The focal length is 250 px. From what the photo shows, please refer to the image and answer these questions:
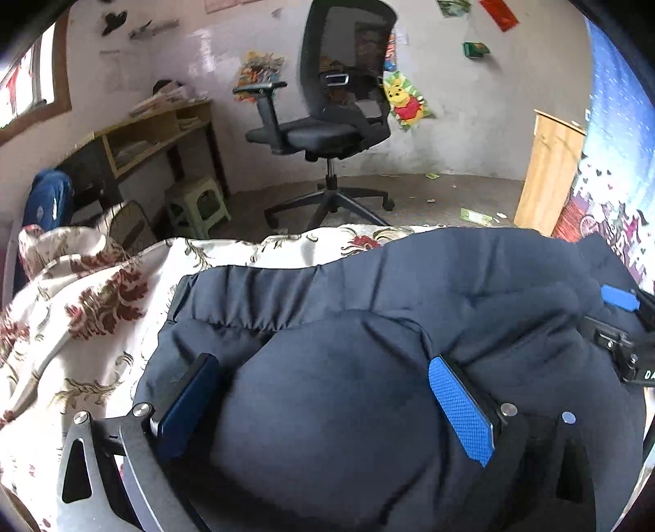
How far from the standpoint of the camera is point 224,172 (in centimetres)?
151.8

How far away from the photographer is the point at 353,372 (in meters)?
0.116

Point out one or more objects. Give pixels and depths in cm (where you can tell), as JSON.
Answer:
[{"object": "floral bedspread", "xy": [82, 311]}, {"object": "green stool", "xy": [199, 203], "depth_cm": 115.8}, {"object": "large dark navy padded jacket", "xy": [369, 327], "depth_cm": 13.7}, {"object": "black office chair", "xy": [332, 123], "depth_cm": 71.3}, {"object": "patterned curtain", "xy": [614, 164]}, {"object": "wooden cabinet", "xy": [549, 172]}]

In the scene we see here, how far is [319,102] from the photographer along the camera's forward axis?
602 millimetres

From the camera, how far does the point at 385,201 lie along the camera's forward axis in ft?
4.131

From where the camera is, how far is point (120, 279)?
0.839 ft

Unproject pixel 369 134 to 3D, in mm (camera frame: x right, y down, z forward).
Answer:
(150, -502, 720)

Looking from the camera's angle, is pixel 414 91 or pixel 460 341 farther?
pixel 414 91

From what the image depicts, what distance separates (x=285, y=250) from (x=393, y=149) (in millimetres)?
1605

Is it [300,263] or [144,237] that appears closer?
[300,263]

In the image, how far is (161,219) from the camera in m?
1.207

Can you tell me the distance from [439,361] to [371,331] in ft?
0.139

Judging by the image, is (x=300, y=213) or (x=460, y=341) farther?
(x=300, y=213)

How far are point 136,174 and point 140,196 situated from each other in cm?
13.0

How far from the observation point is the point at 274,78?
1132 mm

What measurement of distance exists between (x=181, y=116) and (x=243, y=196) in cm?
73.6

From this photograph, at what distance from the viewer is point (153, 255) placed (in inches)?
12.30

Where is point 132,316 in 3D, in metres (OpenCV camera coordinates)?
(-0.252, 0.042, 0.261)
